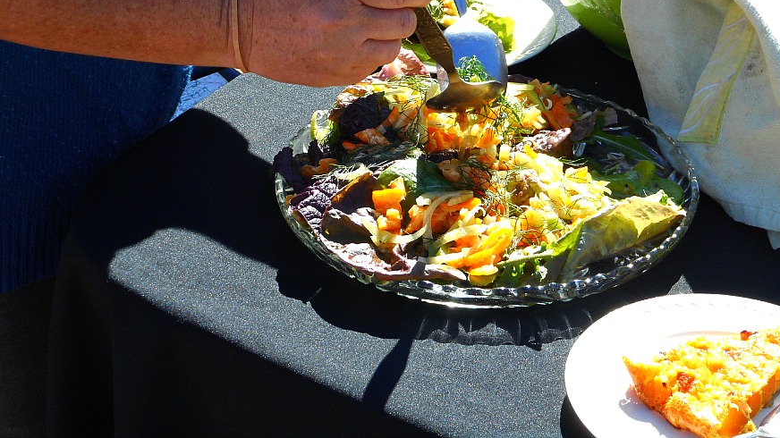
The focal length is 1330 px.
| the silver serving utensil at column 433, row 40 distance from lens | 1.06 m |
| closer: the white plate with salad at column 497, row 16 or the glass serving platter at column 585, row 275 | the glass serving platter |
